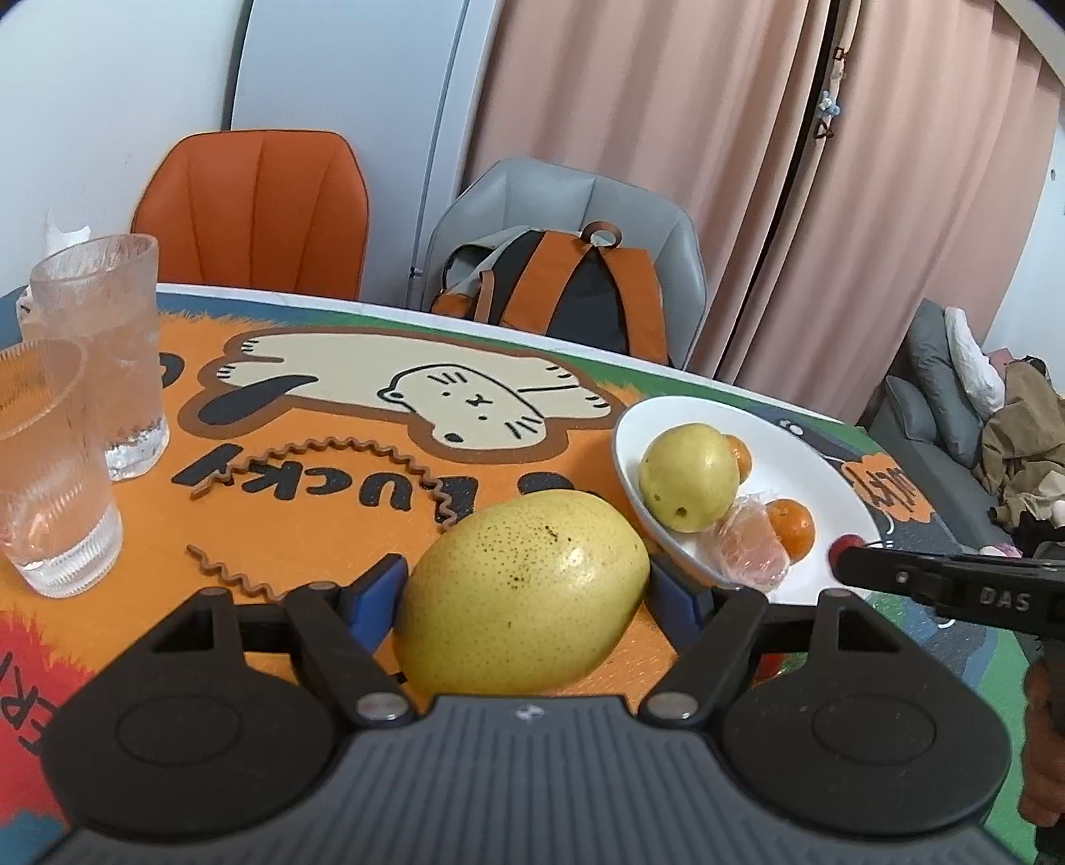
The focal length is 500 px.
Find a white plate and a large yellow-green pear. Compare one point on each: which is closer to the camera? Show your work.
White plate: at (786, 453), depth ≈ 35.6 cm
Large yellow-green pear: at (523, 593), depth ≈ 11.2 cm
Depths: 11.2 < 35.6
Closer: large yellow-green pear
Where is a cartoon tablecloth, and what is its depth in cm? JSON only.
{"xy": [300, 506], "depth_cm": 24.4}
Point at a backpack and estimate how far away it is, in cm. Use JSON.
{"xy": [566, 287], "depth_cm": 71.3}
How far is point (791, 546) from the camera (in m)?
0.26
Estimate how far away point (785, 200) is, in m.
1.33
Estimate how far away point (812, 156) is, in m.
1.20
